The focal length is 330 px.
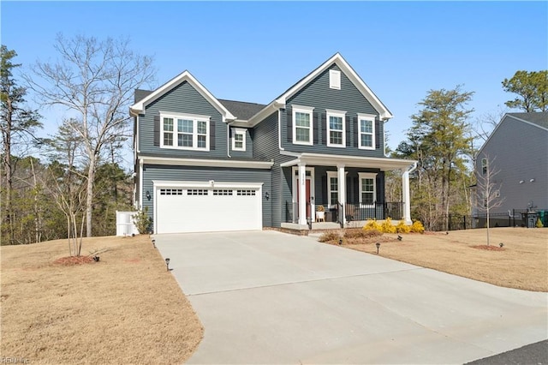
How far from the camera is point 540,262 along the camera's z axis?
8797 mm

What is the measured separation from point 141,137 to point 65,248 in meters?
6.67

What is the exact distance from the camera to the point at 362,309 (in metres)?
5.09

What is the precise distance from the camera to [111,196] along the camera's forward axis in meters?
26.2

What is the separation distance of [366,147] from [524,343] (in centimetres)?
1499

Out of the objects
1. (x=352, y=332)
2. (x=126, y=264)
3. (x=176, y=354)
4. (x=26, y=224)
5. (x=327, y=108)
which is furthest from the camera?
(x=26, y=224)

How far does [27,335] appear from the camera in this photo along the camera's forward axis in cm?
380

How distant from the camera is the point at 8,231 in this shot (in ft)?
67.8

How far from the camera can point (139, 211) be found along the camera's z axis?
48.3 feet

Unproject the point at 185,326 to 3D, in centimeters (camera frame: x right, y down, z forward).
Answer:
(-114, 186, 421)

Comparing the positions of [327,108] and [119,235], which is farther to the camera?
[327,108]

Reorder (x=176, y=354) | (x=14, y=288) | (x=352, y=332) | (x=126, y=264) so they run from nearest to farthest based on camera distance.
1. (x=176, y=354)
2. (x=352, y=332)
3. (x=14, y=288)
4. (x=126, y=264)

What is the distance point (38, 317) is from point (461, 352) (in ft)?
17.6

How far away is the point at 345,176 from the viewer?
1772 cm

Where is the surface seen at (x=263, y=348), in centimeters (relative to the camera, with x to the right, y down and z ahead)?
(-12, 191, 376)

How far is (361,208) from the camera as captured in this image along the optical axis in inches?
699

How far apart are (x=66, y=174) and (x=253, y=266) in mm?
24357

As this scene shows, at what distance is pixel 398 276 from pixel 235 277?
139 inches

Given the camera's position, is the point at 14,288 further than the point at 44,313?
Yes

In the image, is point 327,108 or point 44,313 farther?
point 327,108

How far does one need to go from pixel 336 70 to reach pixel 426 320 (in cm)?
1555

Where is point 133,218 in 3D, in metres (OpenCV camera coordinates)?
(-6.29, 1.62, 14.59)

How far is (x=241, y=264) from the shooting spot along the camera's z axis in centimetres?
824
